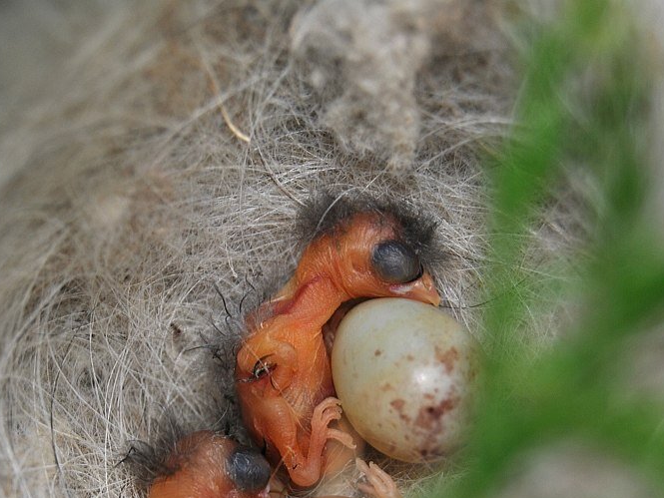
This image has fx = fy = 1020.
how wide would u say the white egg at [405, 376] is
Give it in m.
=> 0.012m
